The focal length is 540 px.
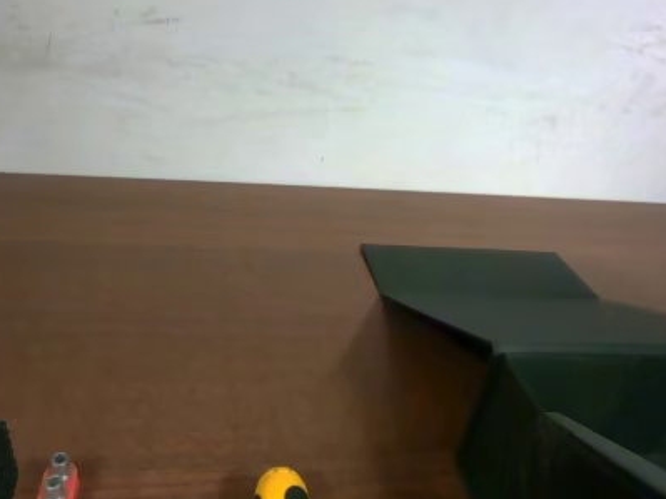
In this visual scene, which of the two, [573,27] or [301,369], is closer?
[301,369]

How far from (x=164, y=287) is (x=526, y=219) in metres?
0.428

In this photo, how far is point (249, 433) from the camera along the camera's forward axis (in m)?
0.312

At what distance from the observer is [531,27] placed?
0.609 meters

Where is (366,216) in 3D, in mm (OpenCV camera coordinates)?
(34, -36, 598)

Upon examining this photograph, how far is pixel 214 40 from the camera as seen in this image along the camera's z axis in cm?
54.5

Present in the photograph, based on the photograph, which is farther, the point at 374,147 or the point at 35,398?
the point at 374,147

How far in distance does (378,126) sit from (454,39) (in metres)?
0.120

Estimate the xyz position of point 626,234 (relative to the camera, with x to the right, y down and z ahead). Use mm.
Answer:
(336, -17, 660)

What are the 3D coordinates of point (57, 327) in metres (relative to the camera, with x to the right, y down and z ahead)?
(-0.193, 0.055, 0.361)

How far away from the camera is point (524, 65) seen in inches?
24.79

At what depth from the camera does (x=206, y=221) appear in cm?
53.2

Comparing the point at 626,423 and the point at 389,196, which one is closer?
the point at 626,423

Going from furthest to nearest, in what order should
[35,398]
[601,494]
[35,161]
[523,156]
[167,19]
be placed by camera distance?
[523,156]
[35,161]
[167,19]
[35,398]
[601,494]

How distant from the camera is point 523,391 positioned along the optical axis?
0.271 meters

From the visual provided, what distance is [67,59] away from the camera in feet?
1.712

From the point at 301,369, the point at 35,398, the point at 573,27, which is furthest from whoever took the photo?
the point at 573,27

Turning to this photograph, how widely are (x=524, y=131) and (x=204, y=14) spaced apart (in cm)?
39.3

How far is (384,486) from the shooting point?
0.297 m

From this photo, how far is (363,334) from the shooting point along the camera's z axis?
413mm

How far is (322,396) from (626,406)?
172mm

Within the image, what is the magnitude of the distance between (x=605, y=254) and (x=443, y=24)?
11.67 inches

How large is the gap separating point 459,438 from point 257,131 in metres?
0.396
